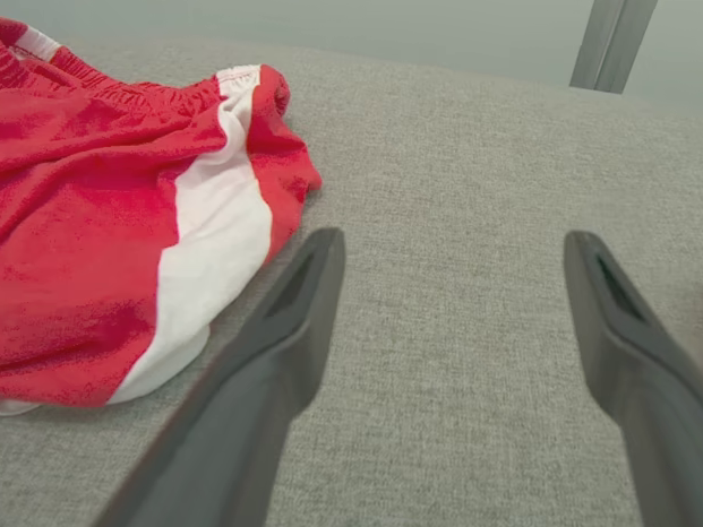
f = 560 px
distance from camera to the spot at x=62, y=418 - 7 inches
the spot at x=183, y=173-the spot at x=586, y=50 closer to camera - the spot at x=183, y=173
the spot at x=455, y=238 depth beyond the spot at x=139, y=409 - 2 inches
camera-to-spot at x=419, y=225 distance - 10 inches
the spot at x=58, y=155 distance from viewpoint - 9 inches
